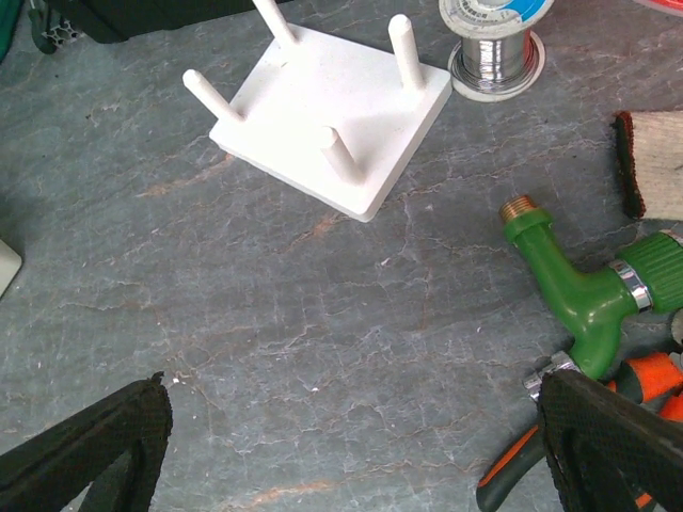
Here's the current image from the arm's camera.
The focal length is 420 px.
* **the solder spool offset above or below gripper aim (wrist camera):** up 64 millimeters
* **fingertip distance (the pliers near 644,379):** 182 millimeters
* **required lateral move for the solder spool:** right
* **axial distance tip to the solder spool:** 217 millimeters
